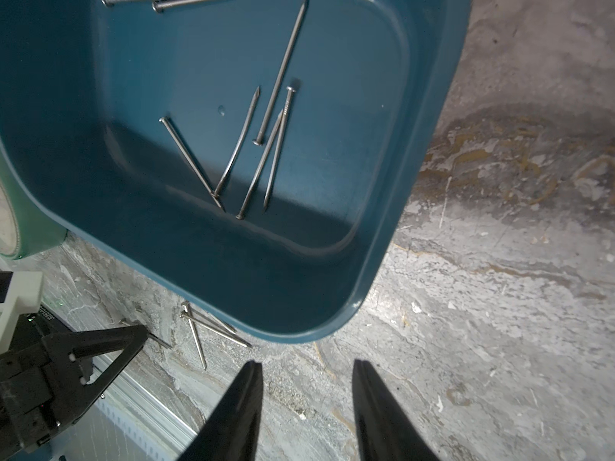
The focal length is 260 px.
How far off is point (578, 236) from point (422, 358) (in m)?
0.103

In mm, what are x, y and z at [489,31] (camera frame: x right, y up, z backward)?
(79, 80, -109)

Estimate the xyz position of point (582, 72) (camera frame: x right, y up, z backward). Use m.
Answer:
(0.112, 0.060, -0.101)

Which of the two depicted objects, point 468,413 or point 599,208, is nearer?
point 599,208

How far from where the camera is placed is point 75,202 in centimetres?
18.2

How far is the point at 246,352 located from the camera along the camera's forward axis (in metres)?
0.232

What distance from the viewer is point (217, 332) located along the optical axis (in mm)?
237

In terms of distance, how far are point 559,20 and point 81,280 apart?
0.441 m

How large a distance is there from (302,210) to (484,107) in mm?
106

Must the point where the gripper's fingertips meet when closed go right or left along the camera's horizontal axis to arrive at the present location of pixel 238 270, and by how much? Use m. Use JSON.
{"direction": "left", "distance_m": 0.045}

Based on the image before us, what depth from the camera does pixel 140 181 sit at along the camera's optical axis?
0.212 meters

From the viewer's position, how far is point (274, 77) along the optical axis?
14.8 cm

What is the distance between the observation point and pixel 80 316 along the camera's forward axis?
334 millimetres

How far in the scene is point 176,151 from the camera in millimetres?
192

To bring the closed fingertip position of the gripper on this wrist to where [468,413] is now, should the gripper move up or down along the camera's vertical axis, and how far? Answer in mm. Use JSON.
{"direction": "down", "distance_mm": 60}

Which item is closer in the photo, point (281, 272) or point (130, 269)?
point (281, 272)

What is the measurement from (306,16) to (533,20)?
0.100 metres

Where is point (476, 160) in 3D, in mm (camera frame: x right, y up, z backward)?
(83, 32, -124)

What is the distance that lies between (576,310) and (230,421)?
0.540ft

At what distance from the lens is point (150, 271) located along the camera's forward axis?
149 mm

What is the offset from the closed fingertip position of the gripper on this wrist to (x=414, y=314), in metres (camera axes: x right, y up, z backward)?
(0.064, 0.002, -0.064)

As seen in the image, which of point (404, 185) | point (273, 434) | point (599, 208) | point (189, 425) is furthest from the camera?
point (189, 425)

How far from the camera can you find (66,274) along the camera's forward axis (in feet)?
1.043

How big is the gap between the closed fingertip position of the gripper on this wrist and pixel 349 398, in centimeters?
13.1

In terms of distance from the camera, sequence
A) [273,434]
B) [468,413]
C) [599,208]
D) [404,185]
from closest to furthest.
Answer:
1. [404,185]
2. [599,208]
3. [468,413]
4. [273,434]

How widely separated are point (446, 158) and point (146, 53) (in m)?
0.203

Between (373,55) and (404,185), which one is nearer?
(404,185)
